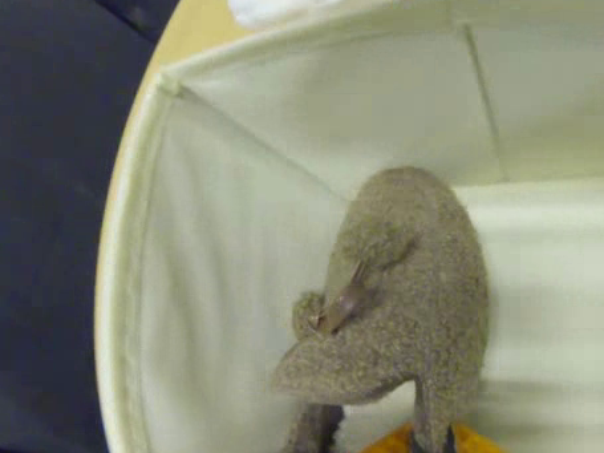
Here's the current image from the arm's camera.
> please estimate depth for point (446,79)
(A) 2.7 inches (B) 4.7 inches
(B)
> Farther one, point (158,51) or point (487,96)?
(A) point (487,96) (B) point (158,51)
(B)
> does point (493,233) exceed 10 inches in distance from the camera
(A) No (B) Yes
(A)
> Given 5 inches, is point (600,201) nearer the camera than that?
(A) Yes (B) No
(B)
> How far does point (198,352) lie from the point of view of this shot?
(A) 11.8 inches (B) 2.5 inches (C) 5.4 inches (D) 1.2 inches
(C)
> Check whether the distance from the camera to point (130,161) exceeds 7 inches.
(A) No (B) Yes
(A)
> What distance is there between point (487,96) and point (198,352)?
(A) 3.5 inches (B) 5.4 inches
(B)
